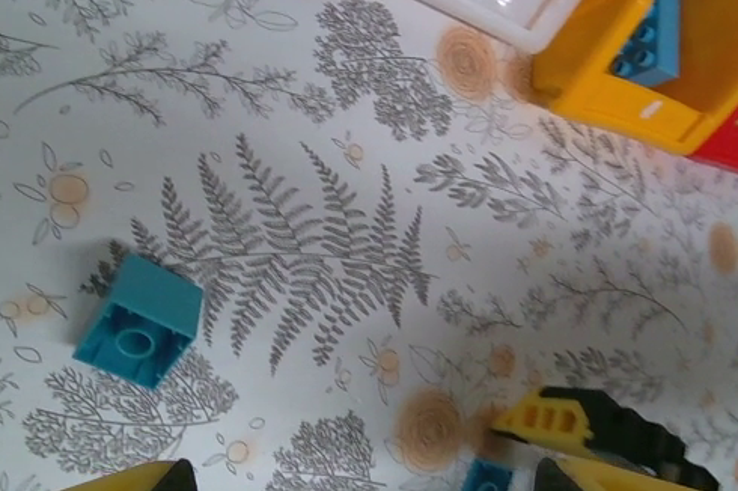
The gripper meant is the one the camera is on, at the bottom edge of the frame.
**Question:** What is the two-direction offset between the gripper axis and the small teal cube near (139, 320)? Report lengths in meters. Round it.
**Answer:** left: 0.08 m, then down: 0.03 m

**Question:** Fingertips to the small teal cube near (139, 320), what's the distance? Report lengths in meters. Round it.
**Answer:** 0.13 m

